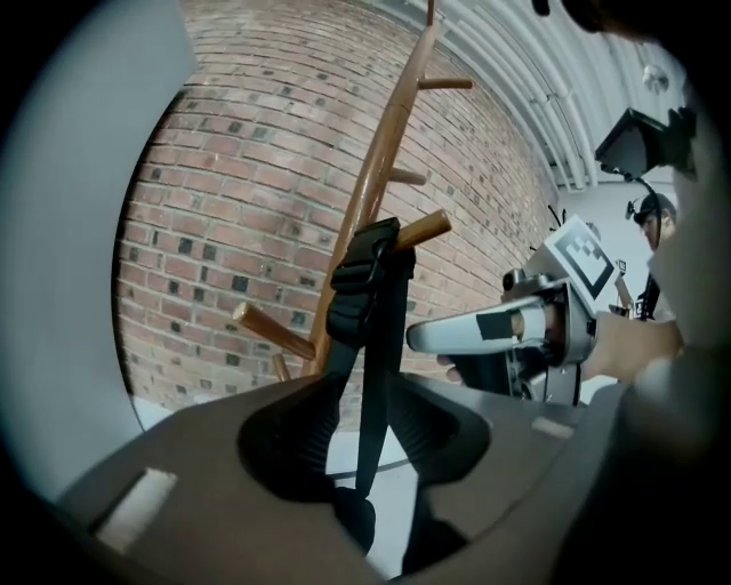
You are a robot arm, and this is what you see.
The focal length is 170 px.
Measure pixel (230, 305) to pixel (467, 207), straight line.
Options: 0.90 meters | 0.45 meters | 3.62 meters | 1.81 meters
0.90 meters
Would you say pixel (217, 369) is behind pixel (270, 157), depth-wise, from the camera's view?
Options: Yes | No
Yes
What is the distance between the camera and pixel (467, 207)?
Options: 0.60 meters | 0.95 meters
0.60 meters
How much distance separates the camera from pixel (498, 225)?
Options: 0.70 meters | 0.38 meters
0.70 meters
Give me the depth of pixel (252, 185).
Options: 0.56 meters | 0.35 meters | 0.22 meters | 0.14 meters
0.35 meters
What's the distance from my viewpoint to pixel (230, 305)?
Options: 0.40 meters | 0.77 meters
0.40 meters
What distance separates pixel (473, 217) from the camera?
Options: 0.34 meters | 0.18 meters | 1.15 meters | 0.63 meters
0.63 meters
